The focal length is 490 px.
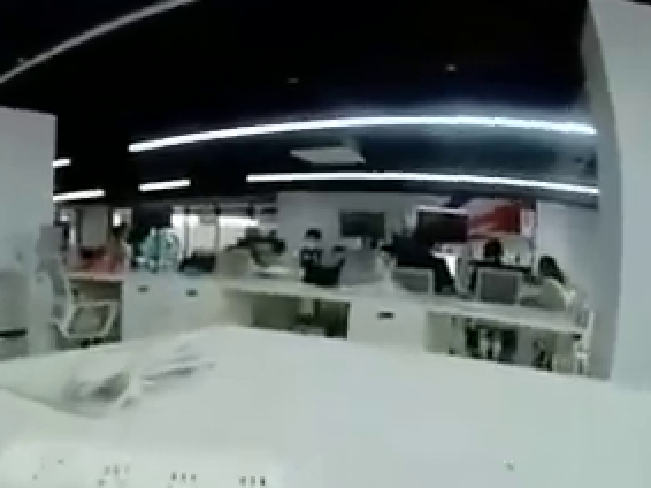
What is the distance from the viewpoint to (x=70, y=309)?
2.994 meters

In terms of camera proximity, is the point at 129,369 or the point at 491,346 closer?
the point at 129,369

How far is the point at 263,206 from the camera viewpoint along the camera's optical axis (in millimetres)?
5712

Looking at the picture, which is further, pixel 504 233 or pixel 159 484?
pixel 504 233

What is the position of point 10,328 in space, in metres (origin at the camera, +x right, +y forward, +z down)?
(-2.907, 3.798, 0.714)

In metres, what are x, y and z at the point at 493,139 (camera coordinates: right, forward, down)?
(1.947, 5.216, -1.215)

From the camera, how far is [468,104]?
173.93 inches

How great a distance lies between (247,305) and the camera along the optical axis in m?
3.000

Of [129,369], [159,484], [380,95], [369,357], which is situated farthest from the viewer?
[380,95]

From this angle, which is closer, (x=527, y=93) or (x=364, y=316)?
(x=364, y=316)

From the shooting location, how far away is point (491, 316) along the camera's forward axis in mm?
2496

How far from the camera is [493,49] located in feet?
11.201

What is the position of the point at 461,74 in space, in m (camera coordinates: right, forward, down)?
(1.240, 3.917, -1.450)

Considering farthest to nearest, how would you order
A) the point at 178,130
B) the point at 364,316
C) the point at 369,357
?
1. the point at 178,130
2. the point at 364,316
3. the point at 369,357

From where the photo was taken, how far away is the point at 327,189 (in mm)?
5731

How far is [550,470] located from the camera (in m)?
0.415

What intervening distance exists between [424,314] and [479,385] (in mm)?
1628

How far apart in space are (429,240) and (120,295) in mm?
3125

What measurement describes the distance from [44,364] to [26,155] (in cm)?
465.6

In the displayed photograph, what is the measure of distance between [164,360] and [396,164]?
511.5 centimetres

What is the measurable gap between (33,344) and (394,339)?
114.88 inches

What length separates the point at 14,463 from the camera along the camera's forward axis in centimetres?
25.3

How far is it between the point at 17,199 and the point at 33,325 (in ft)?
5.030
